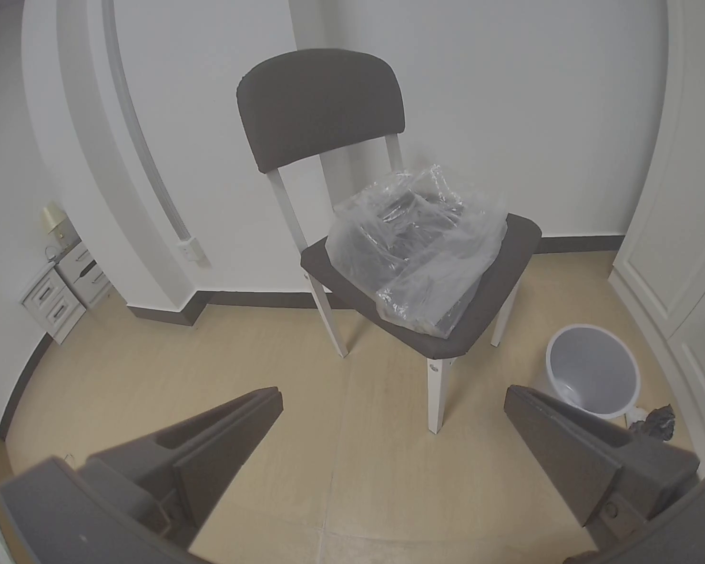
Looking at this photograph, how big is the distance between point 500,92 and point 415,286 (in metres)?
0.790

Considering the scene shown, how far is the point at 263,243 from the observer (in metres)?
0.827

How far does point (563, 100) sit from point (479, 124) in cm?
32.6

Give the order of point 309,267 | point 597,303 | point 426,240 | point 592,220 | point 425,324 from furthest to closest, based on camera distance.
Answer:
point 592,220 → point 597,303 → point 309,267 → point 426,240 → point 425,324

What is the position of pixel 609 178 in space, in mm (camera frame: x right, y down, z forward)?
(1024, -413, 611)

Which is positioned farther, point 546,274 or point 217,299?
point 217,299

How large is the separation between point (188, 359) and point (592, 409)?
4.517 feet

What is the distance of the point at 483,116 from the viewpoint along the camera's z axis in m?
0.635

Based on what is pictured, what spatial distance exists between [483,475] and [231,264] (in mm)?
1060

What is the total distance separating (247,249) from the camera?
0.863 metres

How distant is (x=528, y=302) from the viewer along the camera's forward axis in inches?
30.24

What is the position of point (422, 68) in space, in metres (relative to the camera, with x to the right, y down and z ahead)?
(0.195, -0.662, 0.584)

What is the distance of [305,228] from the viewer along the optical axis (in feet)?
2.441

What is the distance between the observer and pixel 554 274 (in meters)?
0.826

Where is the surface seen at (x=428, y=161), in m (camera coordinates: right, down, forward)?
(0.260, -0.428, 0.786)

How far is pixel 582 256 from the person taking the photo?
84.3 centimetres

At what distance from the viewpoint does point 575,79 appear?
17.40 inches

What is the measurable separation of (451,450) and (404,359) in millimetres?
304

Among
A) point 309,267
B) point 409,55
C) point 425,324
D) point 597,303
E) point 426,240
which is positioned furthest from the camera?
point 597,303

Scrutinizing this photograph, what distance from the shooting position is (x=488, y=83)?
0.559 meters

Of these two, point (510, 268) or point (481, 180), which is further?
point (481, 180)
